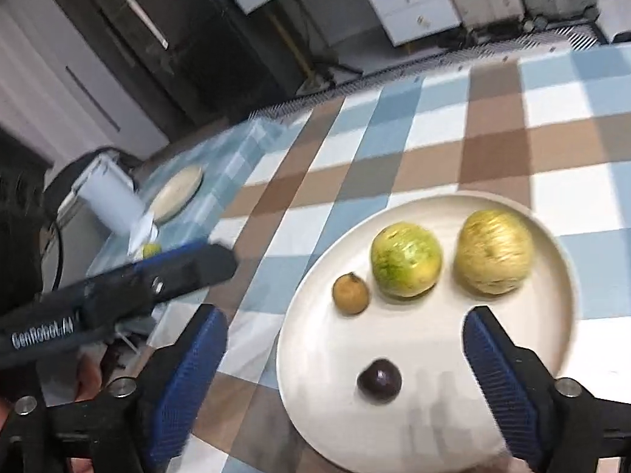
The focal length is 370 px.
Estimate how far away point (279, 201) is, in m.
0.46
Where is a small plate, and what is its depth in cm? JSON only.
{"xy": [440, 428], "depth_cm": 18.6}
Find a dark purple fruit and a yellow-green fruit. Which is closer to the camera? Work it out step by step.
Dark purple fruit: at (379, 382), depth ≈ 20.7 cm
Yellow-green fruit: at (406, 253), depth ≈ 23.6 cm
Compare the depths: 20.7 < 23.6
Answer: dark purple fruit
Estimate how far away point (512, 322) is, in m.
0.21
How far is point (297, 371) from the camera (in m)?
0.24
